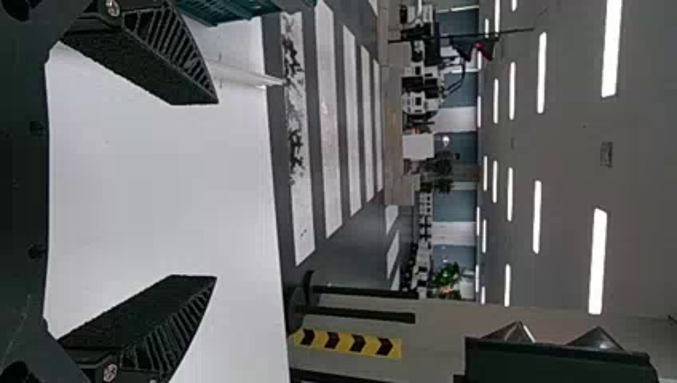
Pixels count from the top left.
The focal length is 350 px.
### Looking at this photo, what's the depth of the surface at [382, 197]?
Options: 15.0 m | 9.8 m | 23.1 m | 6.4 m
6.4 m

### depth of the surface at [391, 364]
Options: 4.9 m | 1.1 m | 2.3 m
2.3 m

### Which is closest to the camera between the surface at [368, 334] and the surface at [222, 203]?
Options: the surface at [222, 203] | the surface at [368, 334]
the surface at [222, 203]

